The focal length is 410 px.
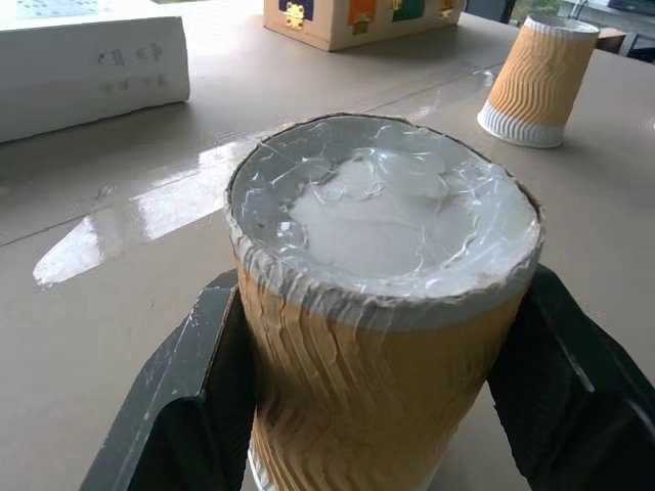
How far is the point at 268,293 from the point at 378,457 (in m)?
0.038

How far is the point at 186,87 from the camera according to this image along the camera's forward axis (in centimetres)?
31.4

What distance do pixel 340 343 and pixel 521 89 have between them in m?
0.320

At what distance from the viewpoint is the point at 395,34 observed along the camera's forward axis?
52.4 centimetres

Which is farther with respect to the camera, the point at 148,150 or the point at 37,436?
the point at 148,150

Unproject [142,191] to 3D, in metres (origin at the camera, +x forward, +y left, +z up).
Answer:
(0.227, 0.105, 0.031)

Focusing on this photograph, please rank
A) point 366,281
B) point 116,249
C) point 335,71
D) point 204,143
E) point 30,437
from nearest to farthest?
point 366,281
point 30,437
point 116,249
point 204,143
point 335,71

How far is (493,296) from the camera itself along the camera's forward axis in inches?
2.38

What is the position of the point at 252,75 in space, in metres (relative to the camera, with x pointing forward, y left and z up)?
(0.383, 0.073, 0.164)

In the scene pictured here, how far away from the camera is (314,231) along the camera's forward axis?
0.069 metres

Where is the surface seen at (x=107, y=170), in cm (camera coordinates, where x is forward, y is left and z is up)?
(23.8, 13.1, 4.6)

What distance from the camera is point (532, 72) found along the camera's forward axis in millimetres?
301

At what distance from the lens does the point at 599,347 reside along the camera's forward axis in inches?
2.47

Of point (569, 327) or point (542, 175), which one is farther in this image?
point (542, 175)

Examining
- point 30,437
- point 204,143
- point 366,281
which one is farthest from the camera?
point 204,143

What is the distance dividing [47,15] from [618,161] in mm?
417

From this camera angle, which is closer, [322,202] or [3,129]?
[322,202]

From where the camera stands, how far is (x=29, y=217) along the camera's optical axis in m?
0.199

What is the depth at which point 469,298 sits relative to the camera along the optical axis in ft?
0.189

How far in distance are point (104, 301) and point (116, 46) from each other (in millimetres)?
187

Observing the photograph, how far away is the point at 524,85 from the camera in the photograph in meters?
0.309

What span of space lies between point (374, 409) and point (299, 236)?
0.030 meters

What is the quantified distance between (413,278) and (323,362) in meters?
0.019
